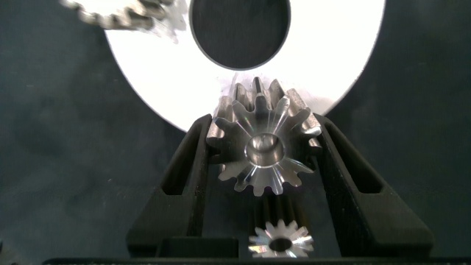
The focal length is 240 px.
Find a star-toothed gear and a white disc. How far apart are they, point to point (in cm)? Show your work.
Star-toothed gear: pixel (266, 129), depth ~ 9.8 cm
White disc: pixel (177, 80), depth ~ 13.4 cm
Gap across the image ~ 5.3 cm
Depth gap = 13.4 - 9.8 = 3.6 cm
Straight-line distance = sqrt(gap across the image**2 + depth gap**2) = sqrt(5.3**2 + 3.6**2) = 6.4 cm
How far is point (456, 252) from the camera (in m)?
0.185
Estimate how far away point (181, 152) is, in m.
0.091
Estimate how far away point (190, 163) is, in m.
0.092
